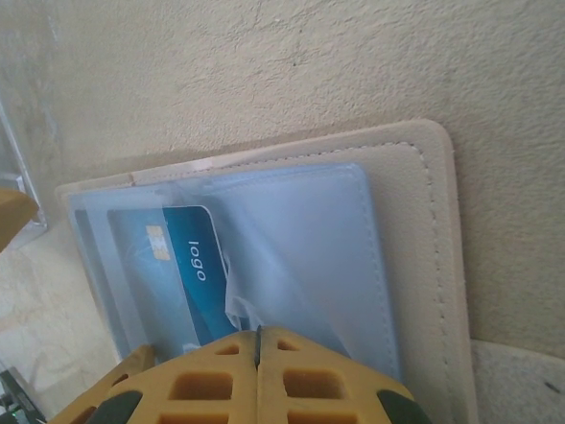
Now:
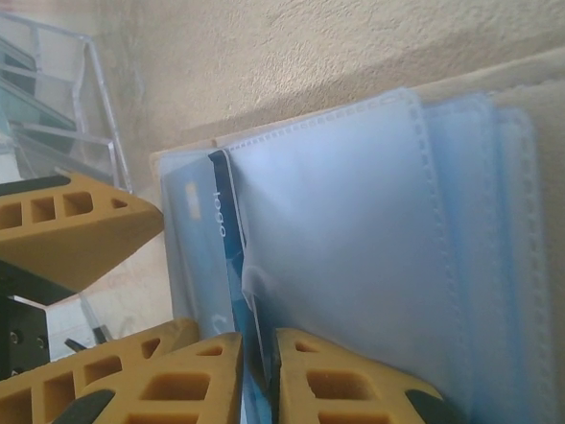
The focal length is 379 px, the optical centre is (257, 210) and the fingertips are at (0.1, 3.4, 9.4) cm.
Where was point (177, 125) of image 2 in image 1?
[96, 163]
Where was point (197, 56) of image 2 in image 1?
[112, 107]
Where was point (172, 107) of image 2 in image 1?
[89, 148]
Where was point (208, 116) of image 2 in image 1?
[127, 158]
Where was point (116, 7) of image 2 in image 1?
[20, 50]
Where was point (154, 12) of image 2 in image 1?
[66, 63]
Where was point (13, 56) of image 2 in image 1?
out of view
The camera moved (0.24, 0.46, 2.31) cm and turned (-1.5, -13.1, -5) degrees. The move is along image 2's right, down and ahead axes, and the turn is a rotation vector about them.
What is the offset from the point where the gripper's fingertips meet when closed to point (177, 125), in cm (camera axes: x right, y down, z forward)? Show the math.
Match in image 1: (96, 163)
Lens distortion: small
Corrected for the turn = (96, 163) rotated by (1.5, 13.1, 5) degrees = (195, 147)
Disparity in y = 147 − 125 = 22 px
Pixels from centre = 147 − 210 = -63 px
Depth = (focal length × move down − pixels from centre × move ahead) / disparity = (379 × 0.46 − (-63) × 2.31) / 22 = (174.34 − (-145.53)) / 22 = 319.87 / 22 = 14.5 cm
Right of the camera = (x − centre x) × depth / focal length = (177 − 257) × 14.5 / 379 = -3.1 cm
Down from the camera = (y − centre y) × depth / focal length = (125 − 210) × 14.5 / 379 = -3.3 cm
From the fingertips = (right, down, depth) − fingertips = (-3.1, -3.3, 14.5) − (0.1, 3.4, 9.4) = (-3.2, -6.7, 5.1) cm
Between the fingers? no
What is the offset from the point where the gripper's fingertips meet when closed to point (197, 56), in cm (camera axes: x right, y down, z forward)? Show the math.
Match in image 1: (112, 107)
Lens distortion: small
Corrected for the turn = (112, 107) rotated by (1.5, 13.1, 5) degrees = (213, 94)
Disparity in y = 94 − 56 = 38 px
Pixels from centre = 94 − 210 = -116 px
Depth = (focal length × move down − pixels from centre × move ahead) / disparity = (379 × 0.46 − (-116) × 2.31) / 38 = (174.34 − (-267.96)) / 38 = 442.3 / 38 = 11.6 cm
Right of the camera = (x − centre x) × depth / focal length = (197 − 257) × 11.6 / 379 = -1.8 cm
Down from the camera = (y − centre y) × depth / focal length = (56 − 210) × 11.6 / 379 = -4.7 cm
From the fingertips = (right, down, depth) − fingertips = (-1.8, -4.7, 11.6) − (0.1, 3.4, 9.4) = (-1.9, -8.1, 2.2) cm
Between the fingers? no
